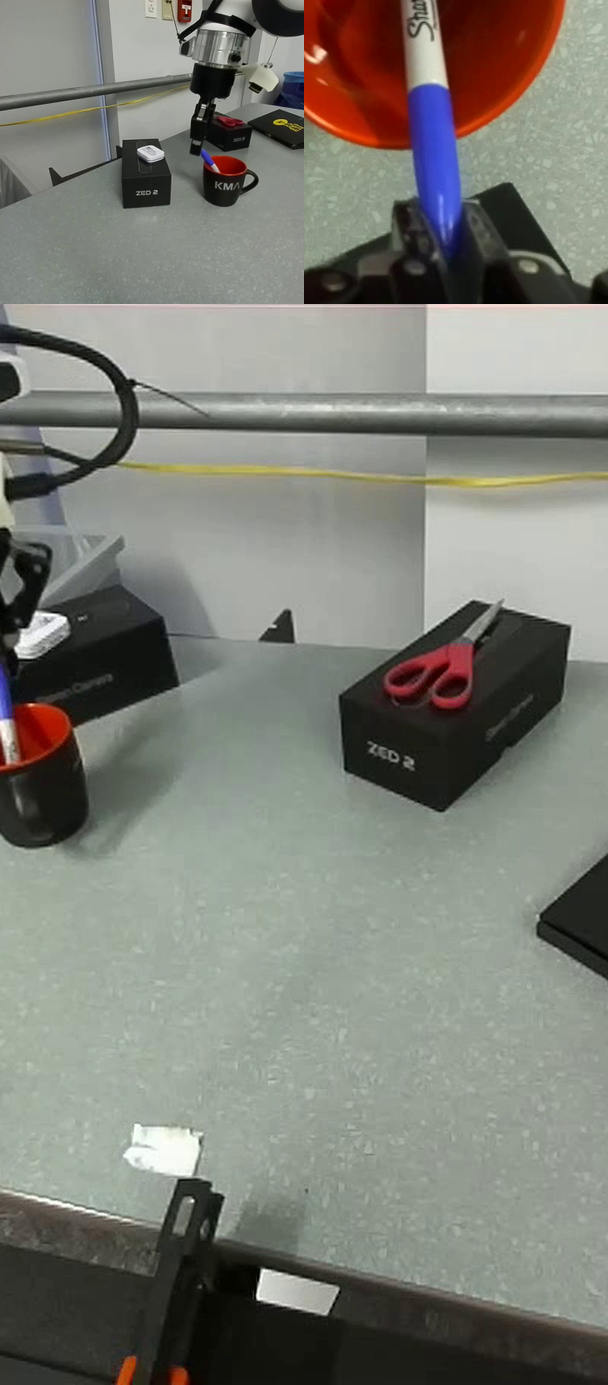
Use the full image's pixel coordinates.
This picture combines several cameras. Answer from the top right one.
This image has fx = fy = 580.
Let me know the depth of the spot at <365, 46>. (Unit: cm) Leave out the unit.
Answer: 23.8
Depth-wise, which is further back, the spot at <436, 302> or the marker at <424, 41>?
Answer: marker at <424, 41>
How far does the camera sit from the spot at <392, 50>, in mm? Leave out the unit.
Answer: 241
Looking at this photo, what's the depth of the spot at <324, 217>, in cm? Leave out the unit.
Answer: 28.5
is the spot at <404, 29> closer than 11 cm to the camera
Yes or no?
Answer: no
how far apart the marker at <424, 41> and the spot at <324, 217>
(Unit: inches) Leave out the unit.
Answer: 5.2
